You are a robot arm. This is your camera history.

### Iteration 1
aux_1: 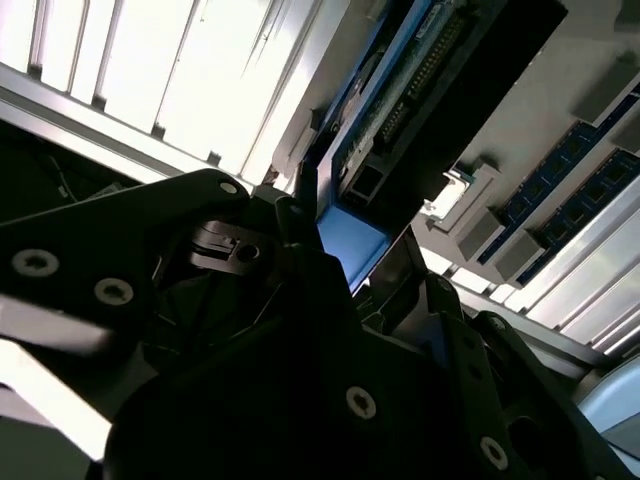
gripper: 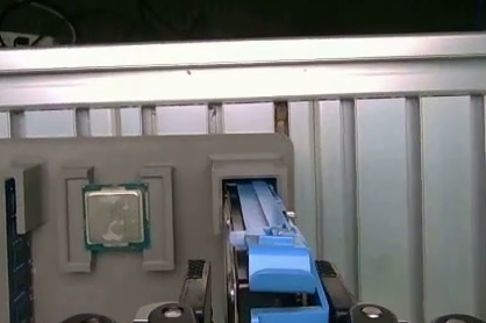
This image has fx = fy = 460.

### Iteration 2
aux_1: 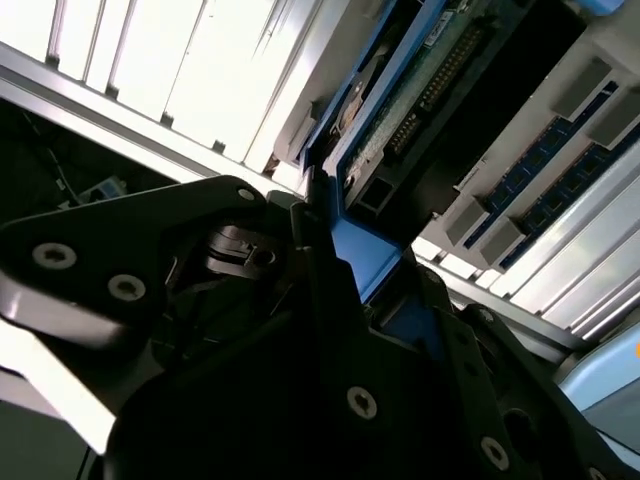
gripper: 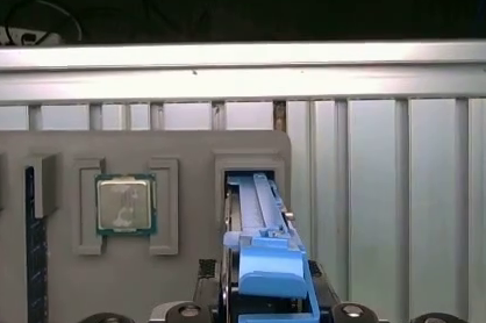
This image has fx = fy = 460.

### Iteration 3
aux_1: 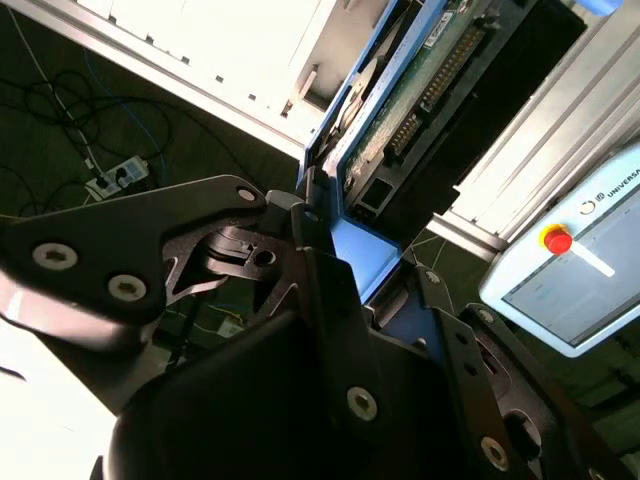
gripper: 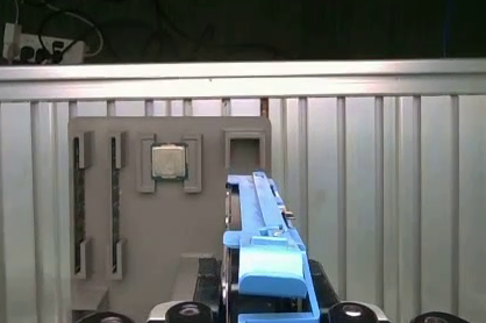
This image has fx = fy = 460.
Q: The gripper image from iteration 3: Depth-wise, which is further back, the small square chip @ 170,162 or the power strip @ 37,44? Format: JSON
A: {"estimate": "power strip"}
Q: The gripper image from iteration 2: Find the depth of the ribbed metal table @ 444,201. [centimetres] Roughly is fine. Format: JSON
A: {"estimate_cm": 30}
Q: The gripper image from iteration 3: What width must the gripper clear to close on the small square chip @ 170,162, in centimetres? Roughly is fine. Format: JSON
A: {"estimate_cm": 3}
